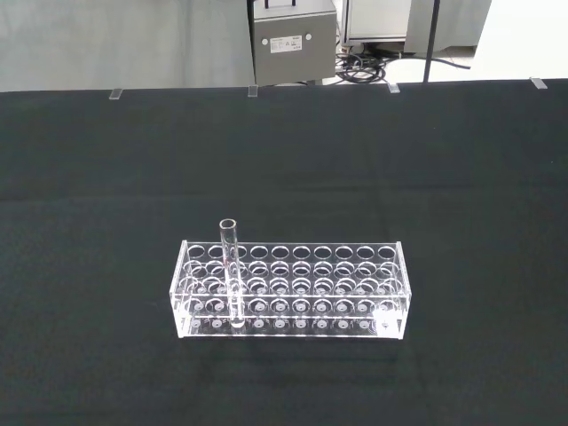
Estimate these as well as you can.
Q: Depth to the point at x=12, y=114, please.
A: Around 981 millimetres.
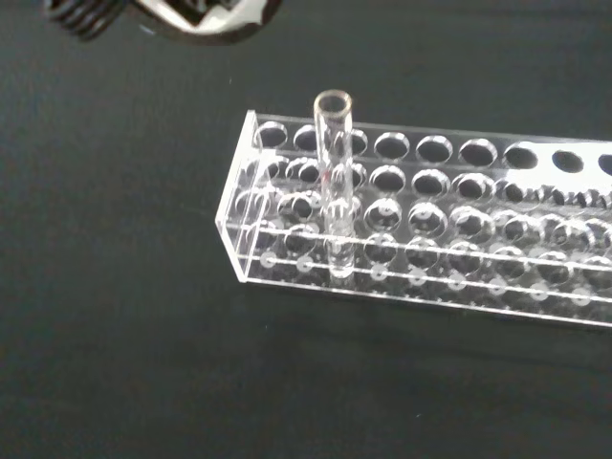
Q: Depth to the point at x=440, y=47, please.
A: Around 473 millimetres.
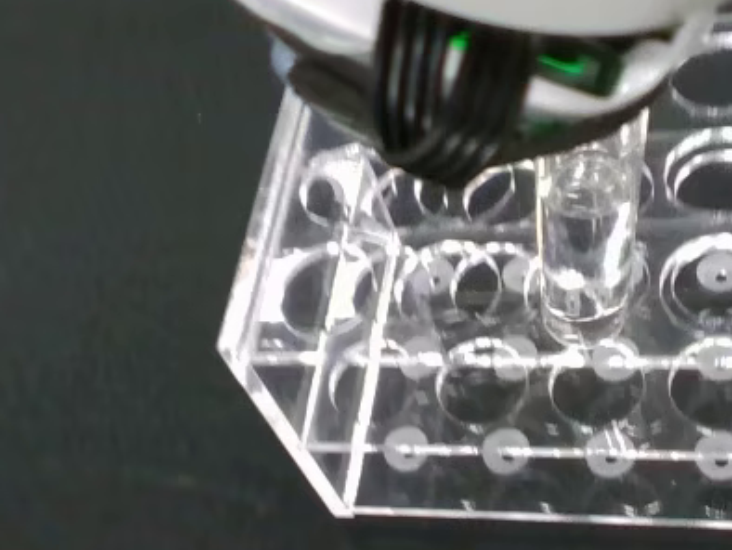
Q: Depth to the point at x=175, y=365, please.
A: Around 306 millimetres.
